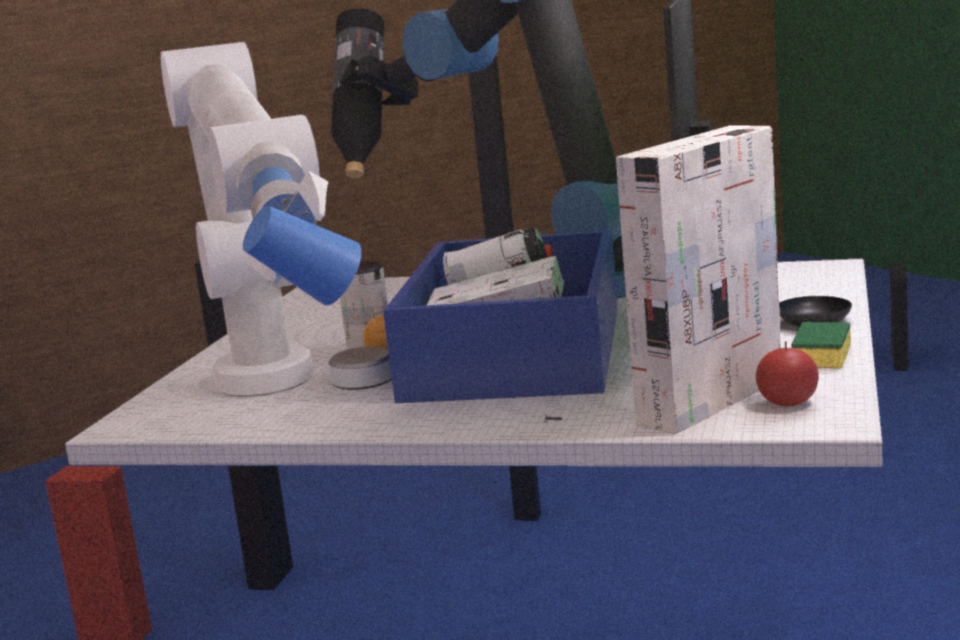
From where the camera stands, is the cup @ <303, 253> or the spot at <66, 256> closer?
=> The cup @ <303, 253>
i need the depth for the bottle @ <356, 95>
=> 2.24 meters
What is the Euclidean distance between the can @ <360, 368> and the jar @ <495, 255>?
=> 0.24 meters
